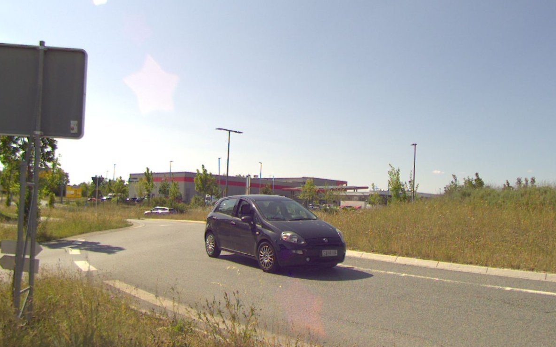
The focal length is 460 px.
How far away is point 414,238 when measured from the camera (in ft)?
37.9

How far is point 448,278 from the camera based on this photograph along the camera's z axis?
8431 mm

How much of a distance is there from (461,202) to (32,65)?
15707 millimetres

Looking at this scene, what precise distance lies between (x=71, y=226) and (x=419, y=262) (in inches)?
505

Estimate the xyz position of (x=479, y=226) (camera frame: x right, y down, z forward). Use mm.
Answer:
(5801, 1477, 13867)

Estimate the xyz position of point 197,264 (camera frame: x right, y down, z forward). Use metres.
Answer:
(-1.64, 1.77, 9.24)

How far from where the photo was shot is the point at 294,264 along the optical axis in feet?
30.8

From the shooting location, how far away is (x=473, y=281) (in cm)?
809

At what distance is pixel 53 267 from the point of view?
842cm

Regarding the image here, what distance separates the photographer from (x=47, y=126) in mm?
4594

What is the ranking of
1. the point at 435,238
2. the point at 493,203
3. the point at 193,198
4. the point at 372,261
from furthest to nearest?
the point at 193,198, the point at 493,203, the point at 435,238, the point at 372,261

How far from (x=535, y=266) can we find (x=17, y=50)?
32.1 feet

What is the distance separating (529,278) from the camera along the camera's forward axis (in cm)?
871

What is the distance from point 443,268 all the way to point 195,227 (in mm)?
5840

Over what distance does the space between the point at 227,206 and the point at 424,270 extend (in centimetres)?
454

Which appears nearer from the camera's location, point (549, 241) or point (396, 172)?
point (549, 241)

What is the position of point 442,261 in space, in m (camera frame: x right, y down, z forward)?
(3.51, 1.83, 10.23)

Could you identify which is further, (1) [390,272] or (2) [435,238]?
(2) [435,238]

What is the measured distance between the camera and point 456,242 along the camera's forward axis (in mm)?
12224

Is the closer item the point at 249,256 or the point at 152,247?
the point at 249,256

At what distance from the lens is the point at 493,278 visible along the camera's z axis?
8.40m

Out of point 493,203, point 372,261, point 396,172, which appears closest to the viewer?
point 372,261

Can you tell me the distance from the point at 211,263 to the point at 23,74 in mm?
5665
